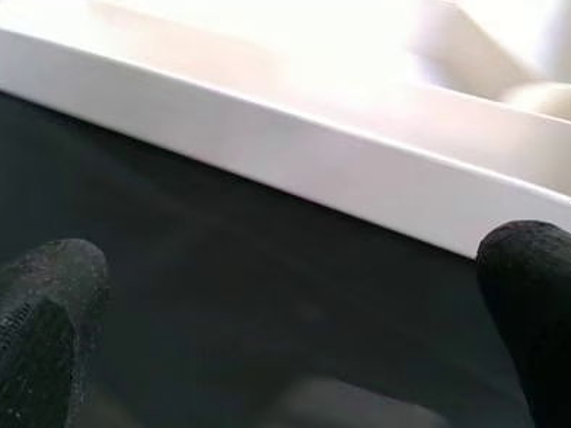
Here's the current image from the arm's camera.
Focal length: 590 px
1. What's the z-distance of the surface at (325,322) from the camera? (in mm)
184 mm or so.
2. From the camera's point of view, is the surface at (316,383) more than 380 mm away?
no
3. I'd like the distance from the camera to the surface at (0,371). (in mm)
64 mm from the camera.
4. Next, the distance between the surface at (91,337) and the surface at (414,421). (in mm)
I get 107 mm.
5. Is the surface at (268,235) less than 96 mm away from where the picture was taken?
no
